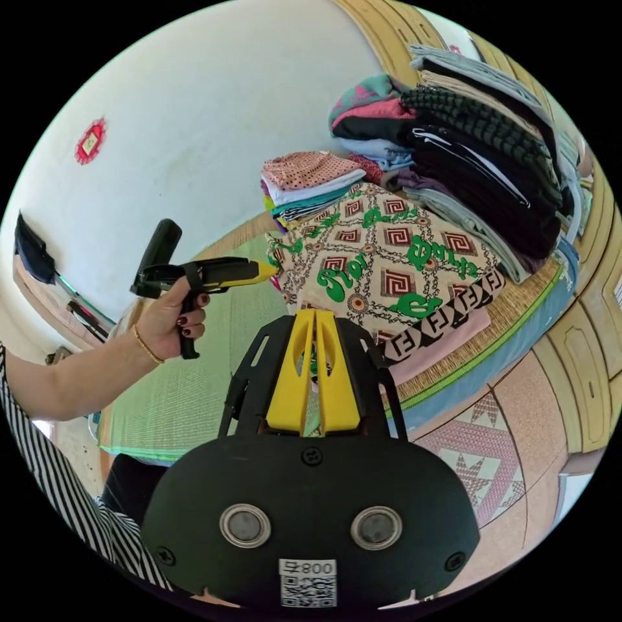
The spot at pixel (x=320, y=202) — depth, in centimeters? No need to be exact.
59 cm

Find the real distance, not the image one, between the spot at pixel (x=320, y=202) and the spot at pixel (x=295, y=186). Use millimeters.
117 mm

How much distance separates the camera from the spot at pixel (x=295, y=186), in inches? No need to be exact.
20 in

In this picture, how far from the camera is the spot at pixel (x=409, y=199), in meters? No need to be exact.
0.53 m

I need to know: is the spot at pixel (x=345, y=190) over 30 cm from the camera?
Yes

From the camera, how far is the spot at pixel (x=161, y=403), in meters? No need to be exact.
0.77 m

